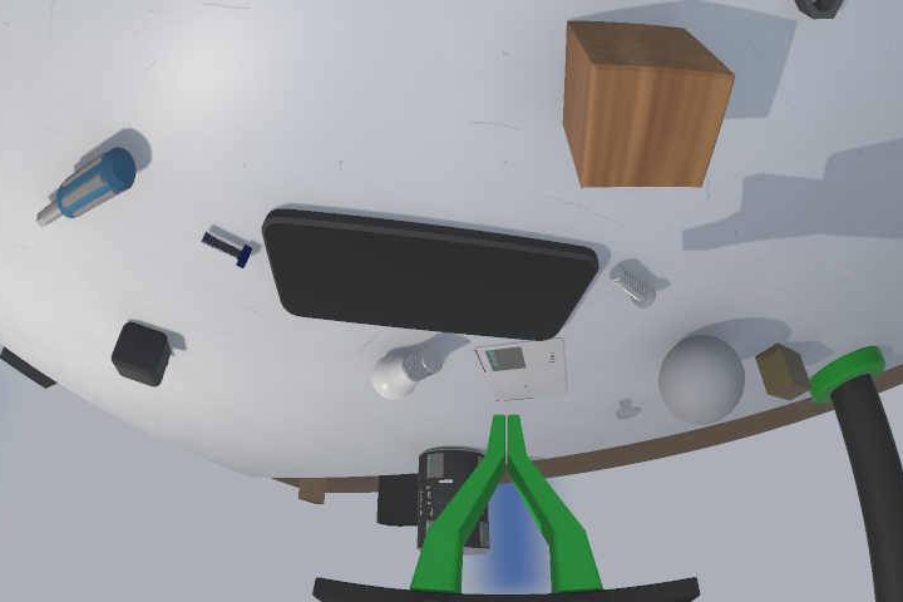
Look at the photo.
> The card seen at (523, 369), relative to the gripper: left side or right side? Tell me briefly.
Right.
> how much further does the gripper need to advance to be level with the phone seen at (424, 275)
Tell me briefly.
6.8 centimetres ahead.
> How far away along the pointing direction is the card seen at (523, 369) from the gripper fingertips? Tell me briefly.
10.9 centimetres more.
